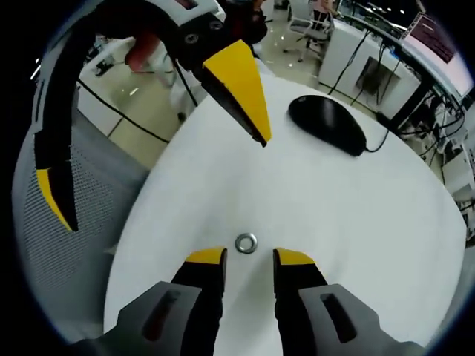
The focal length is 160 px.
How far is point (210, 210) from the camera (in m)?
0.146
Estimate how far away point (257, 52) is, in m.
0.677
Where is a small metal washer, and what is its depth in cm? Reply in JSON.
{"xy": [245, 236], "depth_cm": 13.6}
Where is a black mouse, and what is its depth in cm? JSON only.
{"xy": [317, 114], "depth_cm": 15.9}
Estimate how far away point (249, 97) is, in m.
0.061
